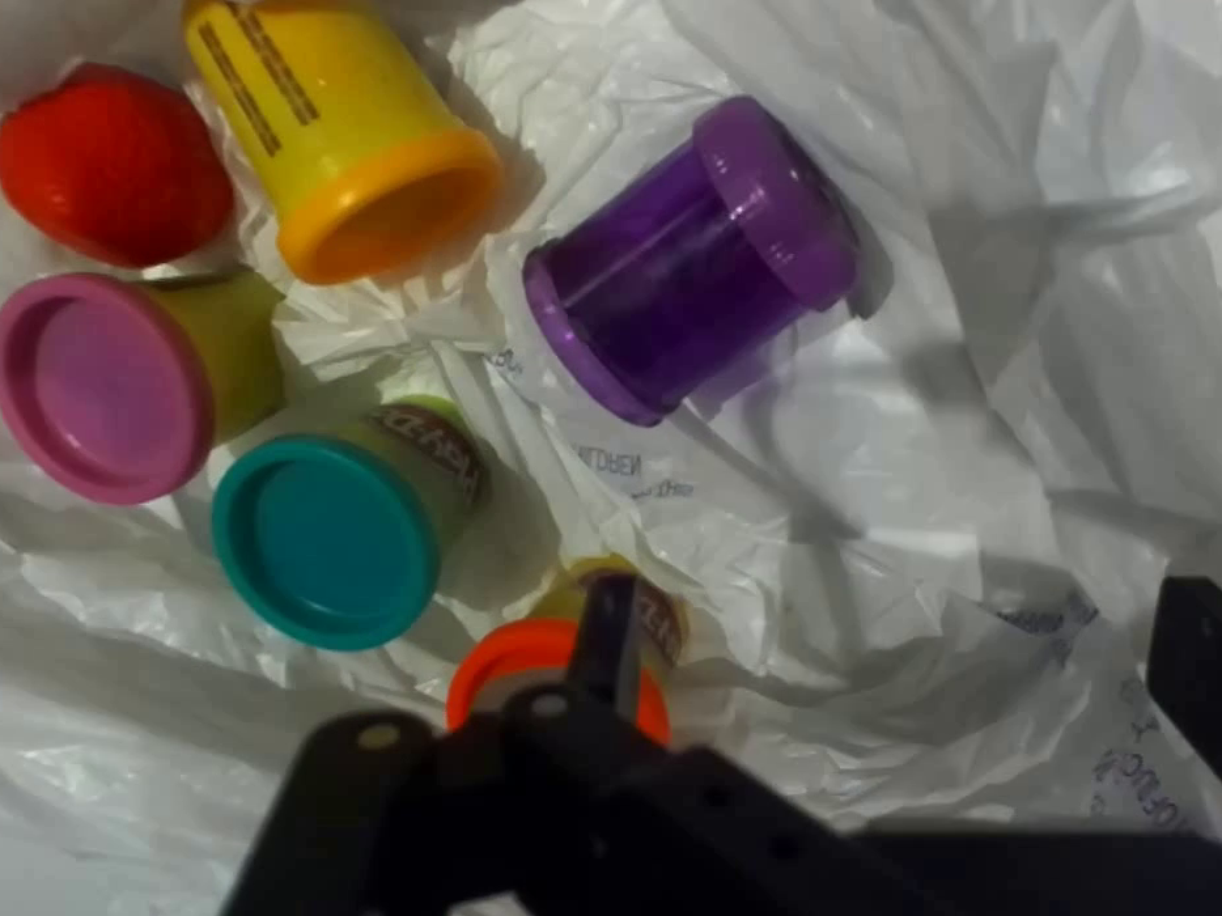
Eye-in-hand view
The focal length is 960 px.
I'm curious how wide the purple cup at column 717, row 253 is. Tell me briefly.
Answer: 41 millimetres, roughly.
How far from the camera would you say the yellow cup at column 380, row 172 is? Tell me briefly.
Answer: Roughly 186 millimetres from the viewpoint.
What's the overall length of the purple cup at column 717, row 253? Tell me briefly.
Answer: Roughly 62 millimetres at its longest.
